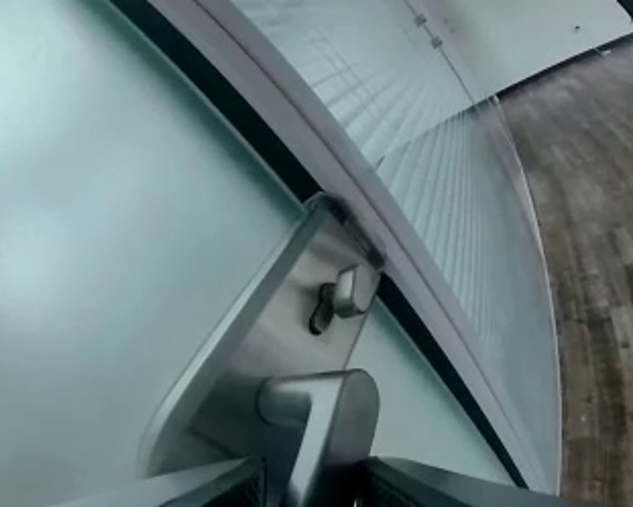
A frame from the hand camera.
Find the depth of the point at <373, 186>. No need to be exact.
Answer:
The point at <373, 186> appears at a camera distance of 23 centimeters.
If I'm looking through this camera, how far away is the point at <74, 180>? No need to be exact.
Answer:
The point at <74, 180> sits 12 centimeters from the camera.
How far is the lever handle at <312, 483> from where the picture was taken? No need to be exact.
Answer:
Judging by eye, the lever handle at <312, 483> is 8 centimeters from the camera.
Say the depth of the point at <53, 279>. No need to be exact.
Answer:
The distance between the camera and the point at <53, 279> comes out to 10 centimeters.
